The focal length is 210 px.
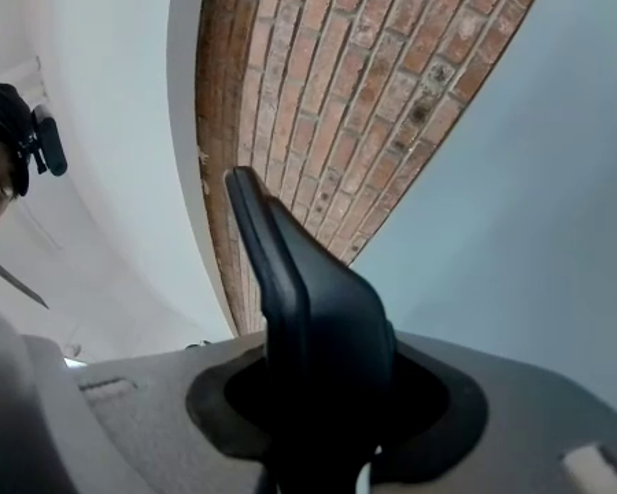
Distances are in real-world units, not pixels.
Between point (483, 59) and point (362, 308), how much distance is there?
0.509m

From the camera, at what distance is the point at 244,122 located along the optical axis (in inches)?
21.17

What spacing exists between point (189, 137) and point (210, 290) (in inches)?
42.63

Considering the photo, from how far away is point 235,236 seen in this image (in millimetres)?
1011

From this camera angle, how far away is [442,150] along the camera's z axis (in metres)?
0.377

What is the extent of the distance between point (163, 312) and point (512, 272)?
4282 millimetres

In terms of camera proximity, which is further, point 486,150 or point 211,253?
point 211,253

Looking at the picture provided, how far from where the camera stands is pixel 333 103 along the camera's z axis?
16.44 inches

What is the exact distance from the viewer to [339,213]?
2.177 ft

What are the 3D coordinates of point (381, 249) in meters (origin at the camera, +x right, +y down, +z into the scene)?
(0.207, 0.008, 0.566)

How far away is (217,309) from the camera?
177.5 cm

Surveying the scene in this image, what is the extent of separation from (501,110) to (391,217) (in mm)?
395

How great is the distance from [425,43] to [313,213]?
56.8 cm

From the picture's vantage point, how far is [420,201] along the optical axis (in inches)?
16.55

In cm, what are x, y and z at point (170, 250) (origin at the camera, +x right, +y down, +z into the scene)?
(-80.5, 3.1, 113.4)

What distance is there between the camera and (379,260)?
0.558 meters

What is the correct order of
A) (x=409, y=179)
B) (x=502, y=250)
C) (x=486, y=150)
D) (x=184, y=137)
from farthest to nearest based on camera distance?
(x=184, y=137) → (x=409, y=179) → (x=486, y=150) → (x=502, y=250)

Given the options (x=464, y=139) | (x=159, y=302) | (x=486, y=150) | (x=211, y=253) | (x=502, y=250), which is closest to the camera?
(x=502, y=250)

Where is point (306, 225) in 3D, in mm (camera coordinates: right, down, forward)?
(-8, -78, 767)

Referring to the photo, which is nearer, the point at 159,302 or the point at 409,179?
the point at 409,179

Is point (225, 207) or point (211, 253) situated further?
point (211, 253)

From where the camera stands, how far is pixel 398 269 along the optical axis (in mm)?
421

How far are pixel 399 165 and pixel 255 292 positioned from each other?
4.242 ft
